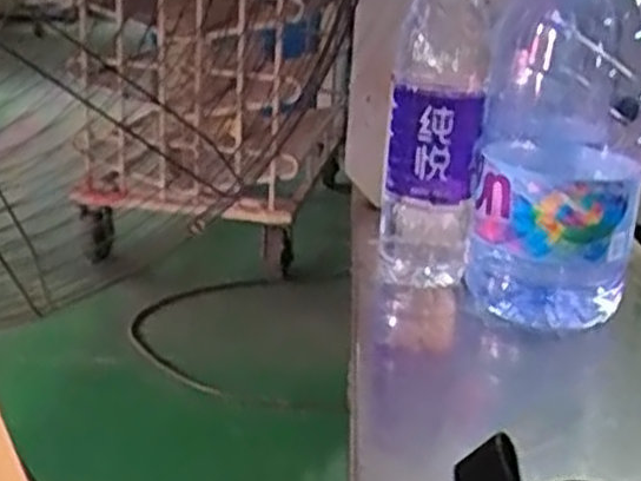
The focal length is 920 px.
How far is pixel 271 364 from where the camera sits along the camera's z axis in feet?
6.38

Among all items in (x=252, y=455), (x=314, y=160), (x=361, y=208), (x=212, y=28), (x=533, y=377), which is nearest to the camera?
(x=533, y=377)

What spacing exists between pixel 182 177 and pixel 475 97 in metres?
1.85

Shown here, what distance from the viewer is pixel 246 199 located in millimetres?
2304

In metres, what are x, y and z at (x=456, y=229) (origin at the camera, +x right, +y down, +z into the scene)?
(0.091, -0.008, 0.611)

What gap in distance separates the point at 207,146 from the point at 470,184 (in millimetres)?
1775

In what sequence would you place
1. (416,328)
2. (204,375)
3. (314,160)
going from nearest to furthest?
(416,328), (204,375), (314,160)

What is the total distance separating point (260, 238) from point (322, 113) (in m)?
0.66

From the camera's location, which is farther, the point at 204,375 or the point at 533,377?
the point at 204,375

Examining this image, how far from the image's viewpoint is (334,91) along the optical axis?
2753 millimetres

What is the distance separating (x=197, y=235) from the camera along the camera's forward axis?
233.8 centimetres

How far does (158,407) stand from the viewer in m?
1.94

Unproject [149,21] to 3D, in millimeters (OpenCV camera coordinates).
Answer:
(-422, -540, 2293)

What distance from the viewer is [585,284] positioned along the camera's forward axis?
559 millimetres

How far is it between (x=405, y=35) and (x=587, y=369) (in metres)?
0.24

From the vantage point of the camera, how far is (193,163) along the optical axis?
234.0cm

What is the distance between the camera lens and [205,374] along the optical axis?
1978 mm

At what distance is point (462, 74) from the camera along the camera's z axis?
56.4 cm

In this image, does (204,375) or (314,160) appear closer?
(204,375)

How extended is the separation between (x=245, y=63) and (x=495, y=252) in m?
1.75

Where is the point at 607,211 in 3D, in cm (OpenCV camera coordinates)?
(16.9, -1.7, 53.2)

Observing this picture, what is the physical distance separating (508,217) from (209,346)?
5.232ft

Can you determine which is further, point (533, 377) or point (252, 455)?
point (252, 455)
